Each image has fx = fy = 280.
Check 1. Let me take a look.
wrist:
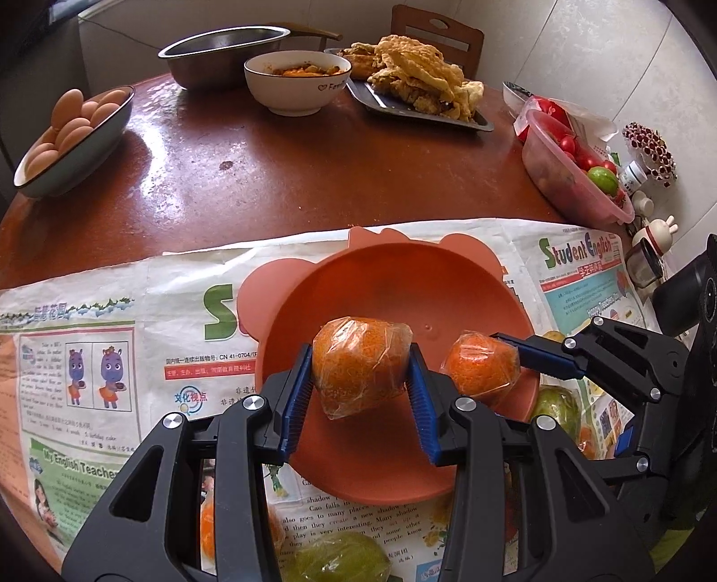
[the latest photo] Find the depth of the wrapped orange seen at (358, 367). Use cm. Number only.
9.4
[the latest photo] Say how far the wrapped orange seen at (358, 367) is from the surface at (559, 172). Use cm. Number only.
31.4
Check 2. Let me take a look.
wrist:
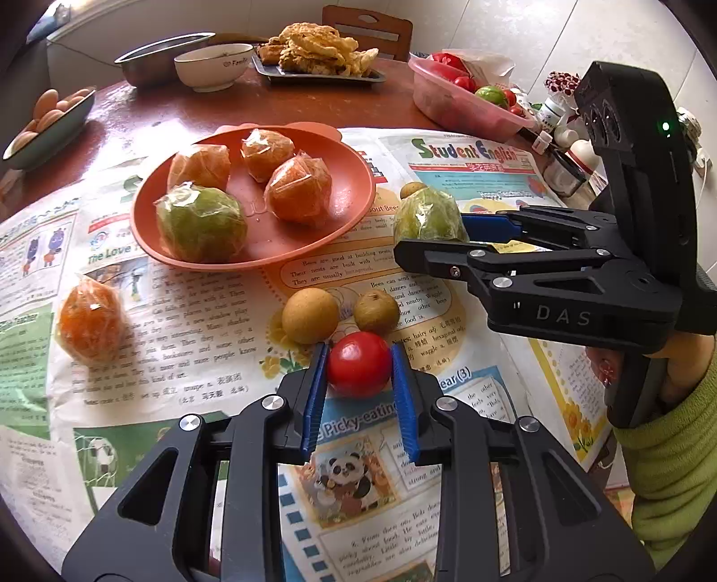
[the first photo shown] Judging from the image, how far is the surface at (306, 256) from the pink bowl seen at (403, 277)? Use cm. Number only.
6.0
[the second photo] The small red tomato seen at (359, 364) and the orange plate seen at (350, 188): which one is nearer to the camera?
small red tomato
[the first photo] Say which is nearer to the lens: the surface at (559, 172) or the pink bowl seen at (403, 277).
pink bowl seen at (403, 277)
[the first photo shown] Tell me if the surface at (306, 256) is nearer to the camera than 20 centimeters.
yes
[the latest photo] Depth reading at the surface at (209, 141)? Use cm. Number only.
16.5
